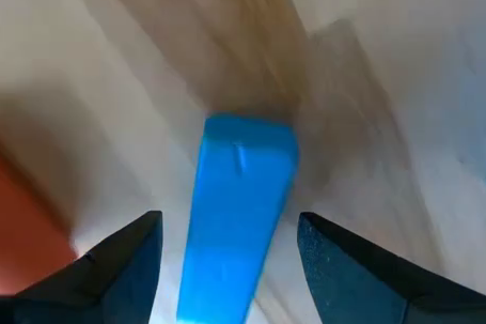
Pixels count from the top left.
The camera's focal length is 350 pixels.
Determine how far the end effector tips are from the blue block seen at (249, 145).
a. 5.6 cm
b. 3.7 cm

b.

